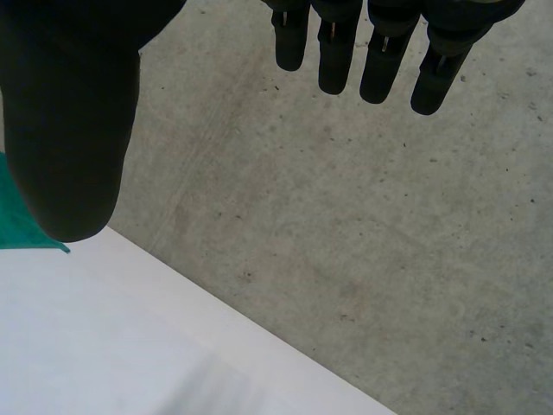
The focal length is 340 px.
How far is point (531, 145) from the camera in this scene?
58.7 centimetres

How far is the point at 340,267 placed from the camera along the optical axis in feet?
2.15

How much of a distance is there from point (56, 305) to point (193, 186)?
0.34 metres

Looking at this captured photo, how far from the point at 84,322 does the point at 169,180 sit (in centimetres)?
34.6

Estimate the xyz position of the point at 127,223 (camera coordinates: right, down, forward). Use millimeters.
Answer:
(-315, 41, 732)

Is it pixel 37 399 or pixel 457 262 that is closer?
pixel 37 399

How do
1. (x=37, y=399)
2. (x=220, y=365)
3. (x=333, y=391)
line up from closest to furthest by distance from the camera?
(x=37, y=399)
(x=220, y=365)
(x=333, y=391)

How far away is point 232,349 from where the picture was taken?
0.55 metres

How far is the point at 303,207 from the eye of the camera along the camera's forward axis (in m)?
0.66

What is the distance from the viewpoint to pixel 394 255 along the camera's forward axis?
0.64 m

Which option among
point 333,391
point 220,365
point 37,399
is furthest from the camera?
point 333,391

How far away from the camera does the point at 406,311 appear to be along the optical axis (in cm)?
63.6

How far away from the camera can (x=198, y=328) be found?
0.56m

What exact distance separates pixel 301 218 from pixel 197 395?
1.167 ft

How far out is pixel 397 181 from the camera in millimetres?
630

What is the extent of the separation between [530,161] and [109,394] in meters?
0.72

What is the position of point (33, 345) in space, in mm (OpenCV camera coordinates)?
(-257, 150, 360)

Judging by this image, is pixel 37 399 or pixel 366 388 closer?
pixel 37 399

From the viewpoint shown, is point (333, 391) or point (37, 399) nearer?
point (37, 399)

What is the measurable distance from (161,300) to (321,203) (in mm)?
337

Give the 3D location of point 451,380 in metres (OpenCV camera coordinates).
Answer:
(0.331, 0.328, 0.627)

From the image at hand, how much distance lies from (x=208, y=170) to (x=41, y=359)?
0.43 metres

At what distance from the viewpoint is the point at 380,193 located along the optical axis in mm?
635
